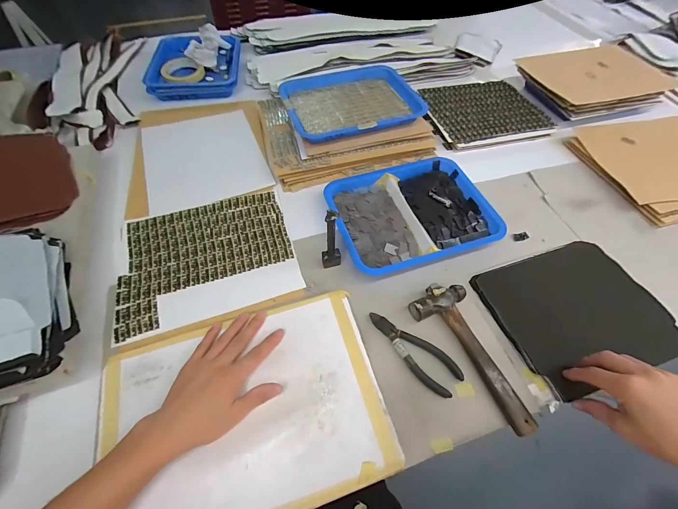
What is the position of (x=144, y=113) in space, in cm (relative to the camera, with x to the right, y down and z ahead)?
(-44.4, -32.1, 69.7)

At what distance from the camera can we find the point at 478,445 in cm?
107.1

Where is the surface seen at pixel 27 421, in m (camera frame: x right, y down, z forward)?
(-0.371, 0.199, 0.364)

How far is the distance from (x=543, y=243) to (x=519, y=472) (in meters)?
0.915

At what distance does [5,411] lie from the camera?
35.9 centimetres

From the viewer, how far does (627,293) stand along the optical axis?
19.46 inches

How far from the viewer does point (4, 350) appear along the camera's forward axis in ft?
1.017

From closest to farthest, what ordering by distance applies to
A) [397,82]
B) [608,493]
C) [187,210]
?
[187,210] < [397,82] < [608,493]

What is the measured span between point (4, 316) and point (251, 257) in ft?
0.953

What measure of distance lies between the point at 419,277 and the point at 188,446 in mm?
380

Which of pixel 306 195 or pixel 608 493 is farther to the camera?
pixel 608 493

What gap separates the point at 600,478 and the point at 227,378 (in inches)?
47.27

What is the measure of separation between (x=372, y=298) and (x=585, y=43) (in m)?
1.140

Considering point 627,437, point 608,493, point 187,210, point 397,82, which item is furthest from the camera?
point 608,493

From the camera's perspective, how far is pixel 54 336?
1.167ft

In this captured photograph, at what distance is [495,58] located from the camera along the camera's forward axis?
3.016 ft

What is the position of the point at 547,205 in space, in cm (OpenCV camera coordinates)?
(40.5, -9.4, 59.6)

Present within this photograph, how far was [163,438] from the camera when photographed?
32.5 centimetres

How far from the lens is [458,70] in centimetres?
84.1

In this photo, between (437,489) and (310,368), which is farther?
(437,489)

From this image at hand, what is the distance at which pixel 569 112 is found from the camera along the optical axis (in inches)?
28.00

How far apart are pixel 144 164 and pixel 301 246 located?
1.205 feet
